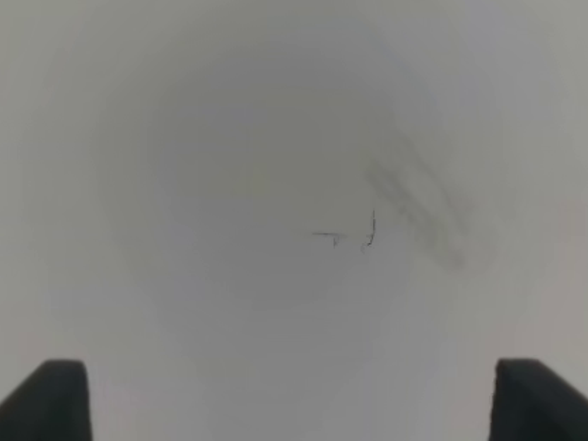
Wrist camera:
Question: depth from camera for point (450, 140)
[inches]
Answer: approx. 16.8 inches

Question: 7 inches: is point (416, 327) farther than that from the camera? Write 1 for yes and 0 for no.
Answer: 1

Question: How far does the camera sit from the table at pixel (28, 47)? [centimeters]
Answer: approx. 45.6 centimeters

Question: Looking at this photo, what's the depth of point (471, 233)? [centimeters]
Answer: approx. 40.0 centimeters

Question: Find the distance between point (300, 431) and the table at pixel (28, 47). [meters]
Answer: approx. 0.252 meters

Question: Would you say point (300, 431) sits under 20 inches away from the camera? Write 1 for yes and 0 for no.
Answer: 1

